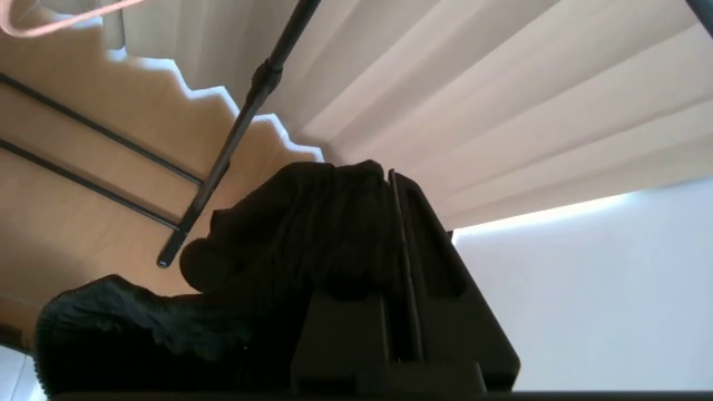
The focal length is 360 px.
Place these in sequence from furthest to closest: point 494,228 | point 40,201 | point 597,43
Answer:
point 494,228, point 40,201, point 597,43

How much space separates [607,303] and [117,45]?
5.123 feet

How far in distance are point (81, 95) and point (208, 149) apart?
0.37 m

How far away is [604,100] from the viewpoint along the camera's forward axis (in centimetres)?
78.2

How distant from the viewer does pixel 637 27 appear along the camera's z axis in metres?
0.63

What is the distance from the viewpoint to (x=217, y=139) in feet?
3.89

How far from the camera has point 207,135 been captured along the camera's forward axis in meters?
1.17

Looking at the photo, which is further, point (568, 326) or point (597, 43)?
point (568, 326)

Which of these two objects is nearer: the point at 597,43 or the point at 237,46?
the point at 597,43

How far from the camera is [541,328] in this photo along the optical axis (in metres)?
1.00

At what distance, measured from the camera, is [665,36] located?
0.62 m

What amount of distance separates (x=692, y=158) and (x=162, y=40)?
4.860ft

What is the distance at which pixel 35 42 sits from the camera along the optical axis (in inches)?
38.63

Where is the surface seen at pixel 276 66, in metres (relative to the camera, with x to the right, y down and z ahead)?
(-0.097, -0.171, 0.450)

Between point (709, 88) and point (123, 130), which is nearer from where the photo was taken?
point (709, 88)

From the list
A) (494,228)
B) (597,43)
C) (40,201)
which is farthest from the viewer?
(494,228)

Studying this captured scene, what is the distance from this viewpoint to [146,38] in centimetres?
111.4

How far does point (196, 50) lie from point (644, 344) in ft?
4.69

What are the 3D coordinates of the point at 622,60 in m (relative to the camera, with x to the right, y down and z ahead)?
(0.519, -0.276, 0.689)

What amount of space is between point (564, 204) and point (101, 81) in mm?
1446

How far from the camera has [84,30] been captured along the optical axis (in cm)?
104.3

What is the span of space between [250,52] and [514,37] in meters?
0.70

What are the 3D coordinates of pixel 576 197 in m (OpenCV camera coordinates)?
(0.670, -0.015, 1.078)
